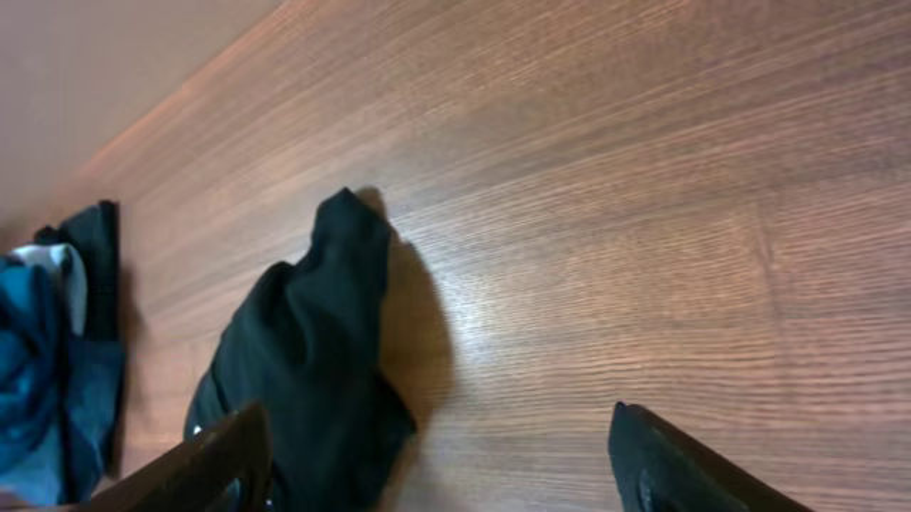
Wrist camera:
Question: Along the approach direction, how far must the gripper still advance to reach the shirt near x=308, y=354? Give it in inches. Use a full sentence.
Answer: Depth-wise, along the approach, the shirt near x=308, y=354 lies in front of the fingers by 6.1 in.

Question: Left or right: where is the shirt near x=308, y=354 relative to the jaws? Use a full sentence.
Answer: Horizontally, the shirt near x=308, y=354 is offset from the gripper to the left.

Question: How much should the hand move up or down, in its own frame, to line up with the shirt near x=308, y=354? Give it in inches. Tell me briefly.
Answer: Shift 3.9 in down.

